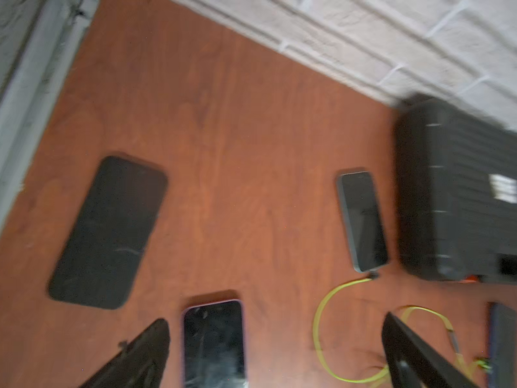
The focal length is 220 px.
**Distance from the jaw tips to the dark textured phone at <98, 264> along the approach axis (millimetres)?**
118 mm

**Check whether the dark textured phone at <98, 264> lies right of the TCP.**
No

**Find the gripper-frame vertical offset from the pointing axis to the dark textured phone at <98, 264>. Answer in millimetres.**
77 mm down

